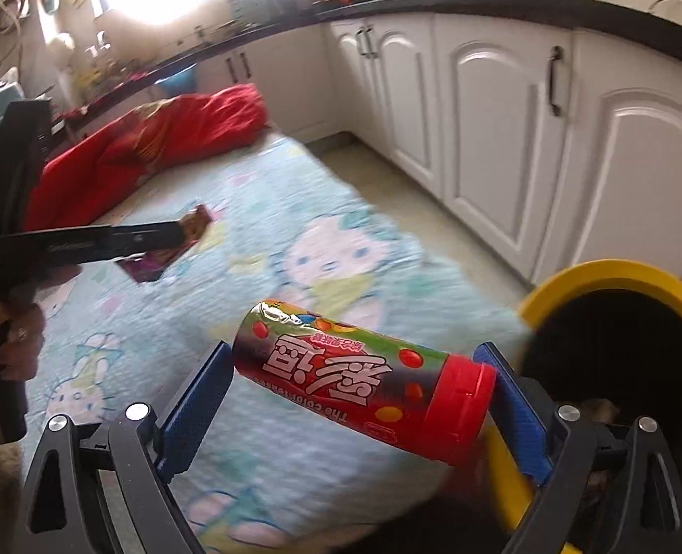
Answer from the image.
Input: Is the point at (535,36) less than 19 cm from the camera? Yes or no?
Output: No.
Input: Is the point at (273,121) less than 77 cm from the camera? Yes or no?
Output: No.
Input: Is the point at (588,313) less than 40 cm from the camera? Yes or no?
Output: Yes.
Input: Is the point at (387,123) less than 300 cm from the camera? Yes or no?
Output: Yes.
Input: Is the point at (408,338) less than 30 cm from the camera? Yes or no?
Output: Yes.
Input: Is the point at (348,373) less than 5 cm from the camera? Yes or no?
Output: No.
